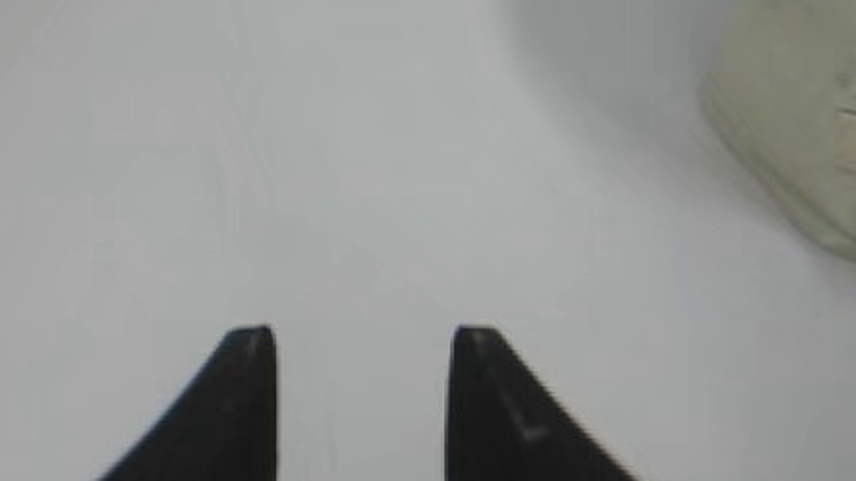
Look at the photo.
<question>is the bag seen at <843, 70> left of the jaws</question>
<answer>No.</answer>
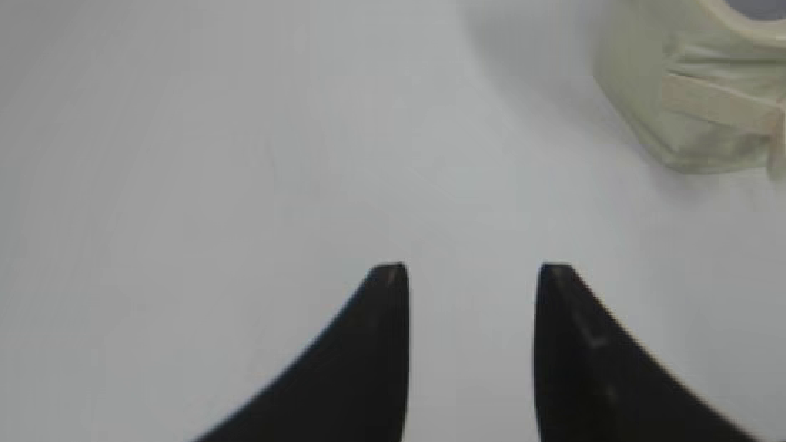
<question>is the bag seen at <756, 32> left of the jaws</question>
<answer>No.</answer>
